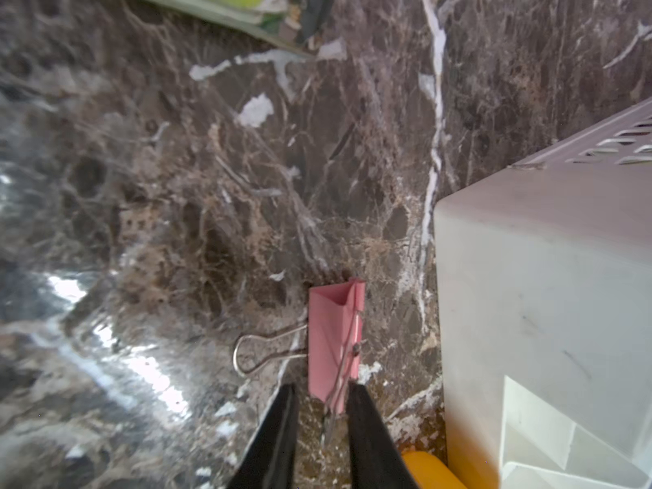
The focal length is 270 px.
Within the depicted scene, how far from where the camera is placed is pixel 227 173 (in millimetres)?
95

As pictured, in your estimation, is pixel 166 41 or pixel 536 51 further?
pixel 536 51

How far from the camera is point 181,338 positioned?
102 mm

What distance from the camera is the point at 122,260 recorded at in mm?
87

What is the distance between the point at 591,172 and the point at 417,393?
15.1 centimetres

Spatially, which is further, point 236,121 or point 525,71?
point 525,71

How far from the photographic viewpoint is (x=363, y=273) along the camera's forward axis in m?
0.136

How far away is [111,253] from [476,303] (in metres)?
0.157

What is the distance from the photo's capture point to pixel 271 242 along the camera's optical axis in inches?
4.30

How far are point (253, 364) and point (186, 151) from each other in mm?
85

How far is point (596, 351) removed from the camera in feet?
0.326

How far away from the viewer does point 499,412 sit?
15.6 centimetres

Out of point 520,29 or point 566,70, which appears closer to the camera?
point 520,29

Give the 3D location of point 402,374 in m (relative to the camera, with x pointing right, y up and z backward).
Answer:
(0.048, -0.076, -0.172)

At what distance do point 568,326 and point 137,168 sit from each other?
0.160m

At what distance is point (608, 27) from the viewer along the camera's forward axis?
0.177 m

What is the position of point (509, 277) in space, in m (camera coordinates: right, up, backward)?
(0.080, -0.013, -0.120)

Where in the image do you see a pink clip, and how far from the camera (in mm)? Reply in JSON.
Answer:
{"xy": [333, 338], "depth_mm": 115}
